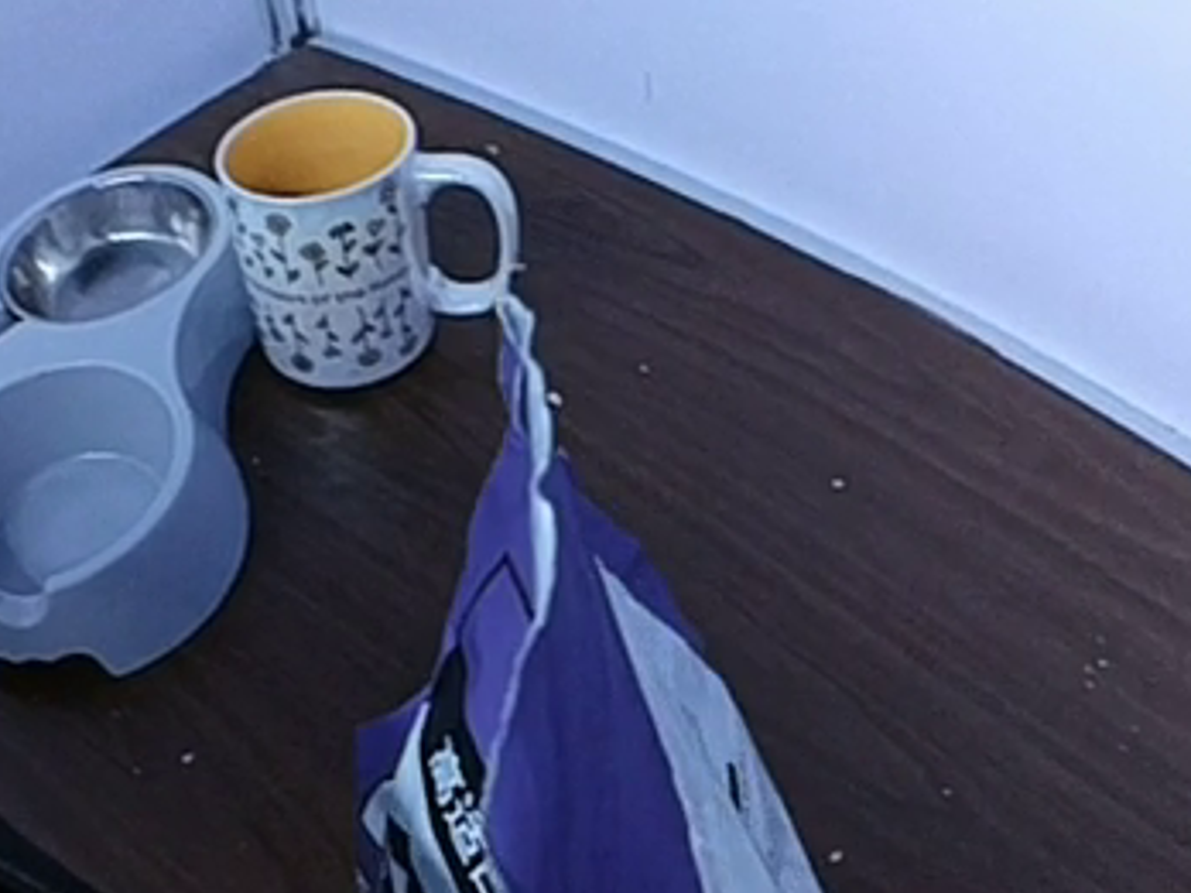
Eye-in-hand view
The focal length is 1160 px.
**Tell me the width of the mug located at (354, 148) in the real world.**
Something like 0.122 meters.

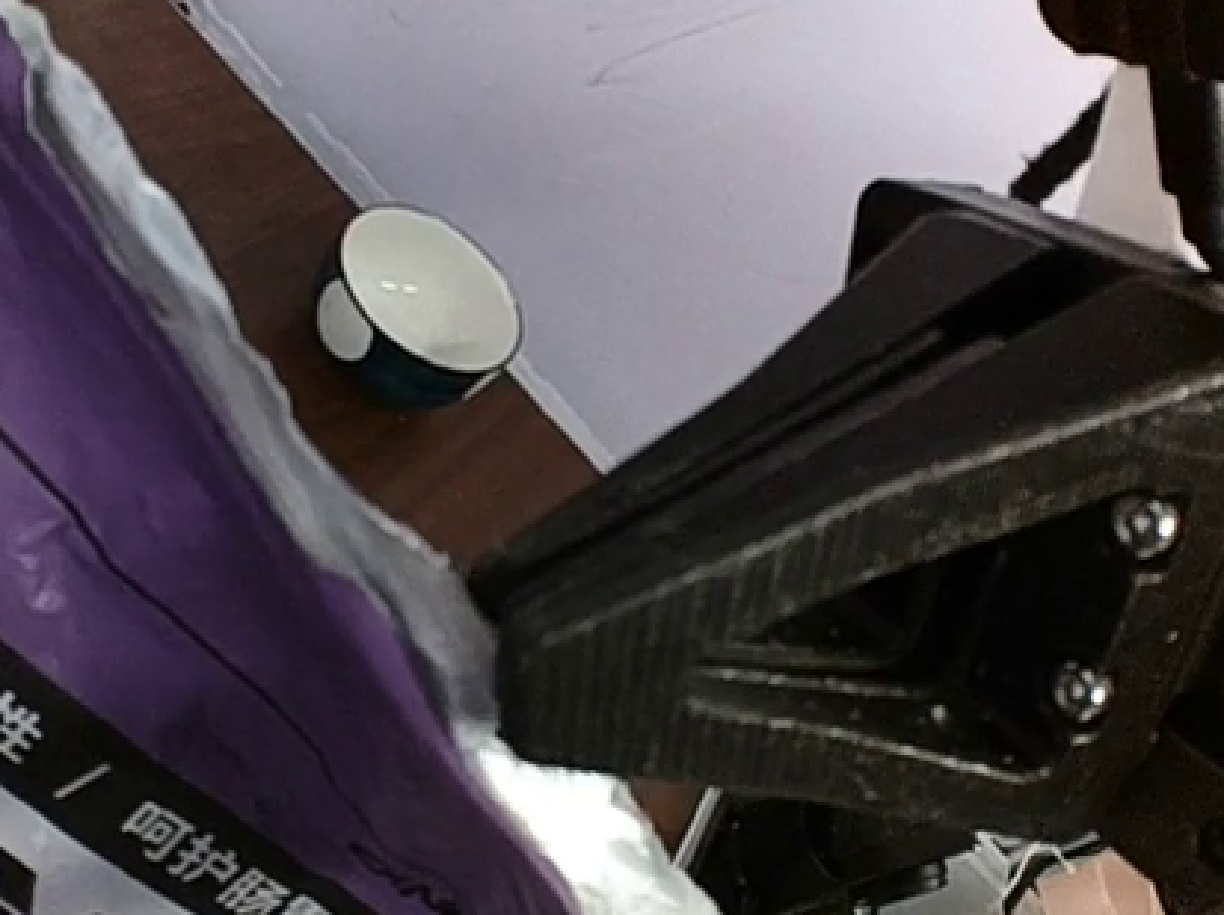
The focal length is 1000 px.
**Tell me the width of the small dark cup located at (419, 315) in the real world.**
Something like 0.108 meters.

